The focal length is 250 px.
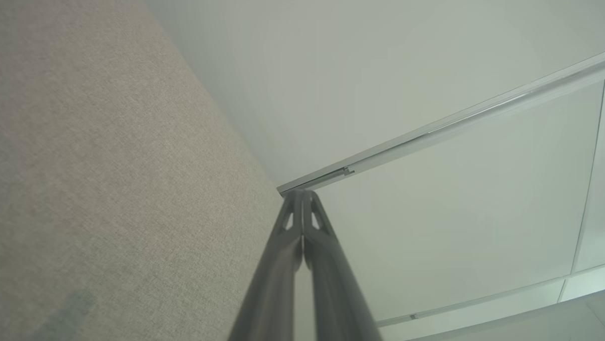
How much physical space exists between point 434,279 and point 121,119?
1.256 meters

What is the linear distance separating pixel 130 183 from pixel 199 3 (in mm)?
548

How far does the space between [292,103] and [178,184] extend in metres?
0.495

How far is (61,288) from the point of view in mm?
129

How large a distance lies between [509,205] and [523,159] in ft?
0.633

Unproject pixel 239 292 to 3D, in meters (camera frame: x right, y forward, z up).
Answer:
(-0.067, 0.253, -0.129)

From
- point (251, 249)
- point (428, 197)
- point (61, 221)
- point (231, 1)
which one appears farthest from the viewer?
point (428, 197)

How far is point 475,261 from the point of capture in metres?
1.003

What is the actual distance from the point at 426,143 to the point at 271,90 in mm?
493

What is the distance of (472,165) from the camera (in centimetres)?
78.2

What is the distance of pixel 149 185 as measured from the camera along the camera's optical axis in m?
0.210

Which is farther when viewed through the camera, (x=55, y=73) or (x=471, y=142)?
(x=471, y=142)

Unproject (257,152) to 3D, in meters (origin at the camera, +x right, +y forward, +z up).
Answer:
(-0.137, 0.761, 0.055)

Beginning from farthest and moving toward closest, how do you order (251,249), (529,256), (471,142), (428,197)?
(529,256) > (428,197) > (471,142) > (251,249)

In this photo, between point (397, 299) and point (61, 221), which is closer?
point (61, 221)

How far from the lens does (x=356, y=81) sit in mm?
652

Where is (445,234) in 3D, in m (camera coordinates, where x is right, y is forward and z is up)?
(0.561, 0.930, -0.252)

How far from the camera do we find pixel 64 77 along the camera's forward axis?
0.592 ft

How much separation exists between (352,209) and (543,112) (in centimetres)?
65.1

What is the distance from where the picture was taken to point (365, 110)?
693 mm

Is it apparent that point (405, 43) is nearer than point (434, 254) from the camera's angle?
Yes

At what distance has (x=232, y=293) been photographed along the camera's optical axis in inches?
9.64

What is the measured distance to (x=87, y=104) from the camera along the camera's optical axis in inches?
7.44
